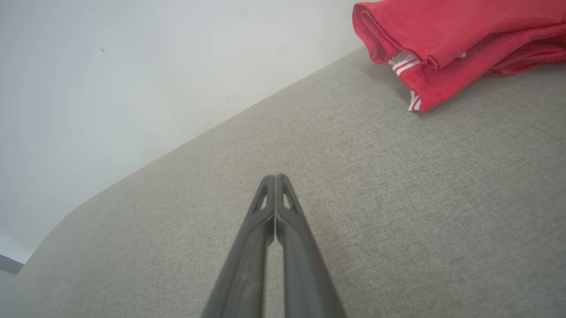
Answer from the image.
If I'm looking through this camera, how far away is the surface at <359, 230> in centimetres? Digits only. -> 15.7
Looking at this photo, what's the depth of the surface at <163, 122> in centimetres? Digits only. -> 61.8
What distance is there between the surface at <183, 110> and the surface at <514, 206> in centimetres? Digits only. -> 67.0
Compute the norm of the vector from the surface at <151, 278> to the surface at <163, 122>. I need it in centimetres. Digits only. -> 52.5
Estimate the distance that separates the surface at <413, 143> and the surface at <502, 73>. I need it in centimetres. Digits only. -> 11.2
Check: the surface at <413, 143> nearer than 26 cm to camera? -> yes
